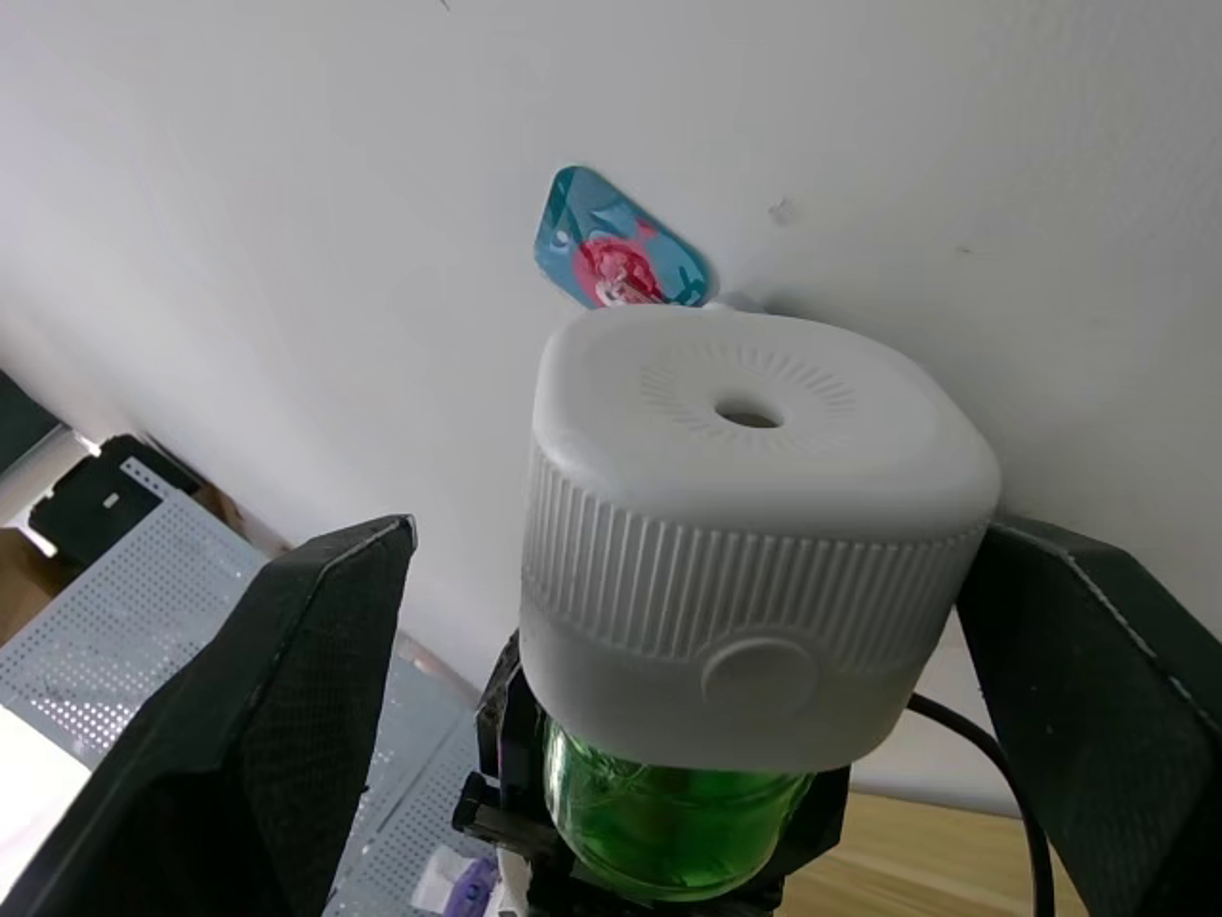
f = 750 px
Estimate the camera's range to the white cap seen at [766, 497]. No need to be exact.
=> 0.07 meters.
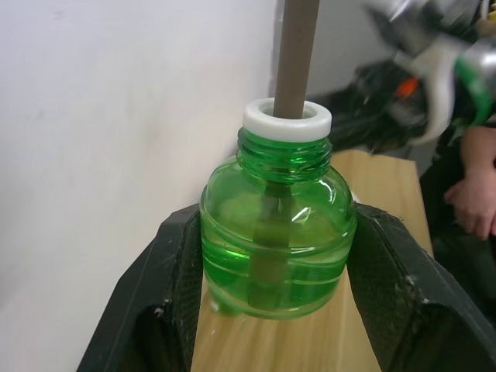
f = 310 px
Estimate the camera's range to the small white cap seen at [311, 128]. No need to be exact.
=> 0.07 meters.
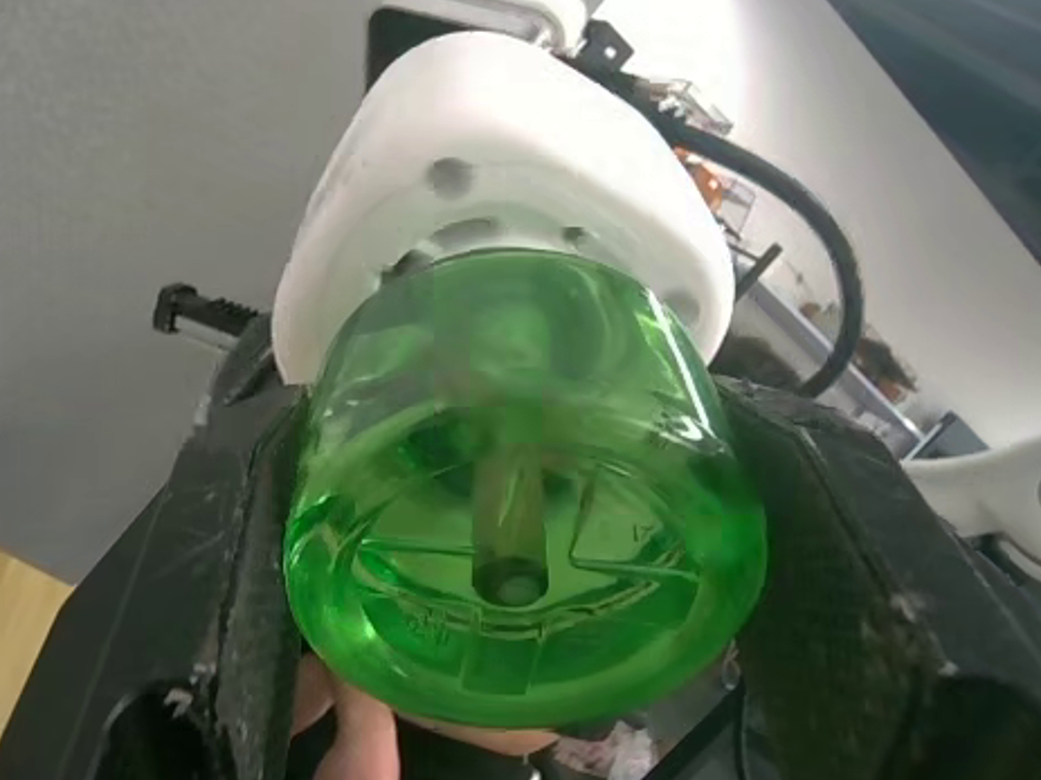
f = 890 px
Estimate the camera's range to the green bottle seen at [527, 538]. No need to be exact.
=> 0.08 meters.
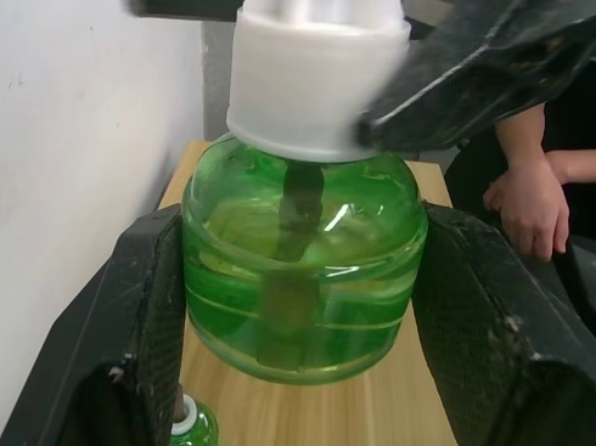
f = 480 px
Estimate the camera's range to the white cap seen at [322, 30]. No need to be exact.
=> 0.06 meters.
